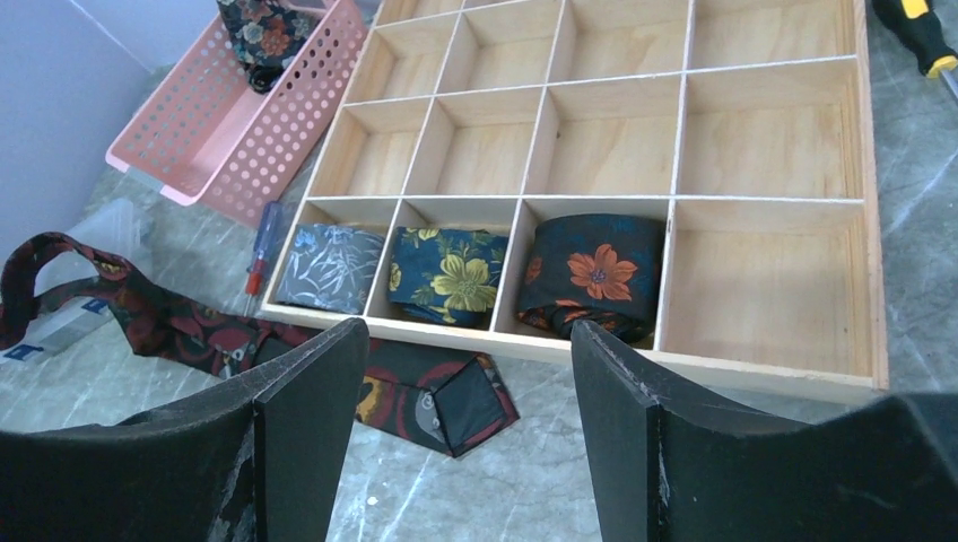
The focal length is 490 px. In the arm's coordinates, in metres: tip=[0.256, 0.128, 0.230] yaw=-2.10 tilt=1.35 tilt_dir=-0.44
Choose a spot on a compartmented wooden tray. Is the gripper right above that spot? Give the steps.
Compartmented wooden tray: pixel (537, 110)
Going straight down, the gripper lands at: (603, 432)
Offset right in the picture ~ -0.027 m
Offset up in the picture ~ 0.275 m
Picture right, in the arm's axes = (cos(yaw), sin(yaw)) = (cos(-2.10), sin(-2.10)) = (-0.505, -0.863)
Picture up, in the arm's axes = (-sin(yaw), cos(yaw)) = (0.863, -0.505)
Move = offset right * picture right + offset up * picture up = -0.027 * (-0.505, -0.863) + 0.275 * (0.863, -0.505) = (0.251, -0.116) m
Target = tip + move = (0.256, 0.128) + (0.251, -0.116) = (0.507, 0.012) m
Length of the move = sqrt(0.251**2 + (-0.116)**2) = 0.277 m
Lined up (within 0.02 m)? 0.277 >= 0.02, so no
